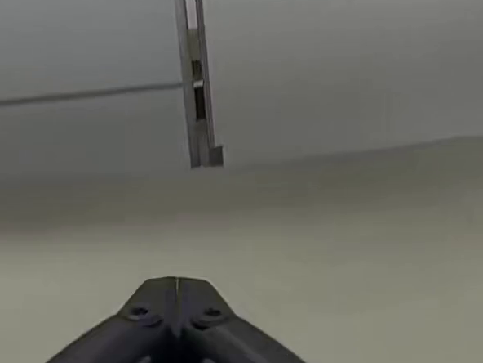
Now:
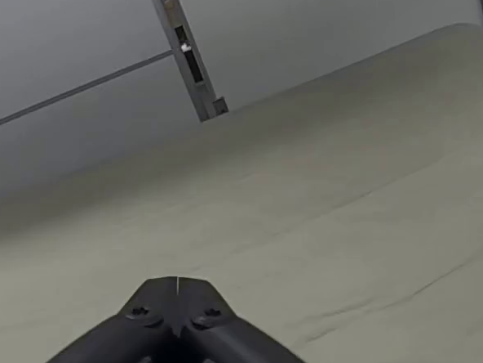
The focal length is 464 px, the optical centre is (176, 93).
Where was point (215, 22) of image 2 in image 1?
[237, 67]
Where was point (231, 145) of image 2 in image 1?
[223, 204]
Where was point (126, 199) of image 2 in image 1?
[95, 231]
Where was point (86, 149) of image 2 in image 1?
[65, 159]
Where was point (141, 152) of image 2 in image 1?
[124, 182]
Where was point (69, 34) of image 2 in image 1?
[82, 37]
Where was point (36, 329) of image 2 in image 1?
out of view
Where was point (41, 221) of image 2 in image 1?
out of view
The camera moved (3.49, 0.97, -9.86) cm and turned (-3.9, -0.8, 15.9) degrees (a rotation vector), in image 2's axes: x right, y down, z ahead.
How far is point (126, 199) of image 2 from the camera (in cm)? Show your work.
Match in image 1: (95, 231)
Lens distortion: too large to triangulate
Depth by eye: about 97.6 cm
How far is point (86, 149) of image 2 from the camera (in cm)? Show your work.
Match in image 1: (65, 159)
Lens distortion: small
With the camera's turn undone = (65, 159) rotated by (3.9, 0.8, -15.9) degrees = (90, 154)
Shift in y = 154 - 149 = 5 px, too small to triangulate
Depth by eye: about 168.0 cm
